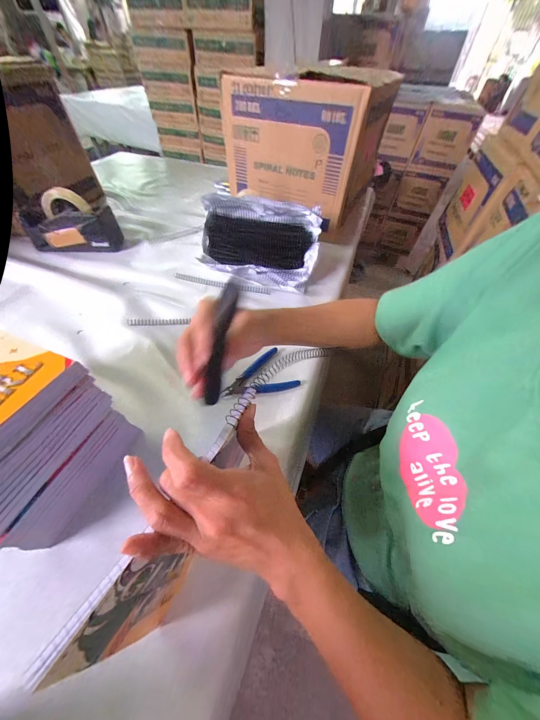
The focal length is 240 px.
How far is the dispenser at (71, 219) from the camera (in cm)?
58.2
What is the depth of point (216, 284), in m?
0.542
